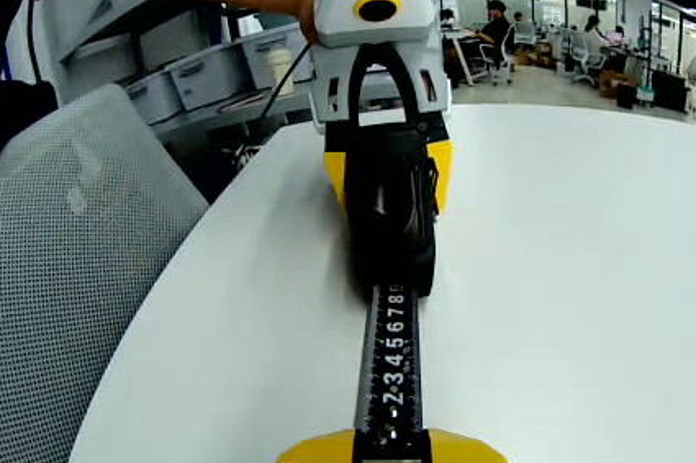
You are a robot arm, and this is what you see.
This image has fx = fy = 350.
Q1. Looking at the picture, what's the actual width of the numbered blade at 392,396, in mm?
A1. 23 millimeters.

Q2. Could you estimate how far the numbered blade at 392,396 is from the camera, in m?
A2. 0.130 meters.

